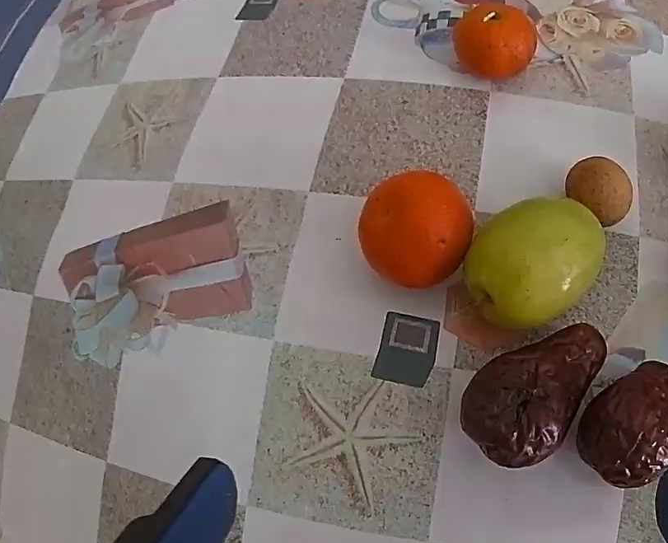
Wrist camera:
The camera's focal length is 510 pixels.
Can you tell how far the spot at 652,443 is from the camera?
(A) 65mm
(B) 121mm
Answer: B
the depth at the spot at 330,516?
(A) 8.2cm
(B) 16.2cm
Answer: B
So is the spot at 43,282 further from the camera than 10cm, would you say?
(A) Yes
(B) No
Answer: A
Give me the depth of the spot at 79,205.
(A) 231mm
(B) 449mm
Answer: A
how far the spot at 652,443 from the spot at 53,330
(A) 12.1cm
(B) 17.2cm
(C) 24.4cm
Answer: C
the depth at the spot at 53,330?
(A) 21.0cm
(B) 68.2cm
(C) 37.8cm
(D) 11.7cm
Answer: A
